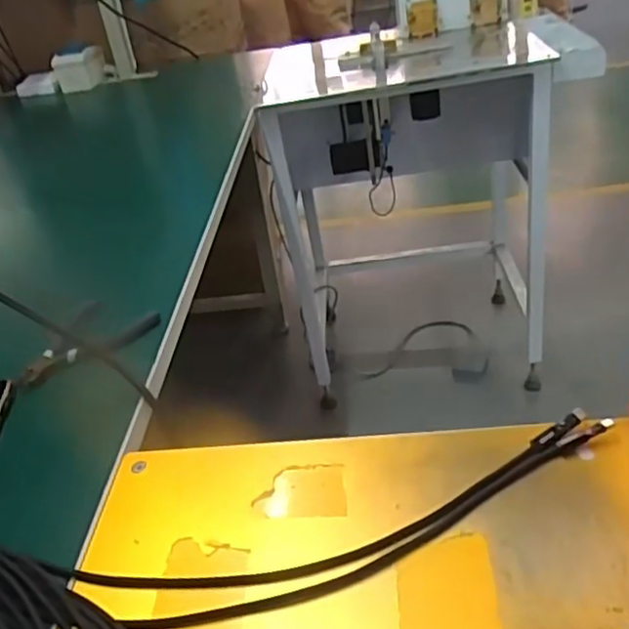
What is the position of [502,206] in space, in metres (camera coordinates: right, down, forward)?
(0.473, -0.272, 1.619)

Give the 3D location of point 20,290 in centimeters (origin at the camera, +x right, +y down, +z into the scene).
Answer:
(-71.5, -5.8, 156.8)

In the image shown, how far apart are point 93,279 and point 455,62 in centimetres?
96.7

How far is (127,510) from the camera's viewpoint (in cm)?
40.7

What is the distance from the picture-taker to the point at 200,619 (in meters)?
0.34

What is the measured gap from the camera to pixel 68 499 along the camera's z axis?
0.53 meters

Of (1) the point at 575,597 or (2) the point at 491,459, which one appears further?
(2) the point at 491,459

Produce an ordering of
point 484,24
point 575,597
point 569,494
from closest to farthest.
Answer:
point 575,597 < point 569,494 < point 484,24

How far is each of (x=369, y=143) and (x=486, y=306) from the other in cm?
66.6

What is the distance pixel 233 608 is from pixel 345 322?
4.895ft

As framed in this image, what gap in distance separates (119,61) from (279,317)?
756 millimetres

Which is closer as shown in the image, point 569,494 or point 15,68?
point 569,494

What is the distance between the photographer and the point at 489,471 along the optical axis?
39.5 cm

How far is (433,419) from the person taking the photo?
162.6cm

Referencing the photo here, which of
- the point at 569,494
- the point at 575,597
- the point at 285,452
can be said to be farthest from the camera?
the point at 285,452

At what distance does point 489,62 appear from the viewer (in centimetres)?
131.5

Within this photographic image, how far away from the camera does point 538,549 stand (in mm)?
347

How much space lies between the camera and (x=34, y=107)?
1423 millimetres

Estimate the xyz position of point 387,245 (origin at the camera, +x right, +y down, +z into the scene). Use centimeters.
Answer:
(31.1, -29.4, 274.6)

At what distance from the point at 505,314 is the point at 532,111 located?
0.70m

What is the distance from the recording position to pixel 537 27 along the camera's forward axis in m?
1.31

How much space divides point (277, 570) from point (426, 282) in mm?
1458

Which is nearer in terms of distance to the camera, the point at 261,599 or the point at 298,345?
the point at 261,599
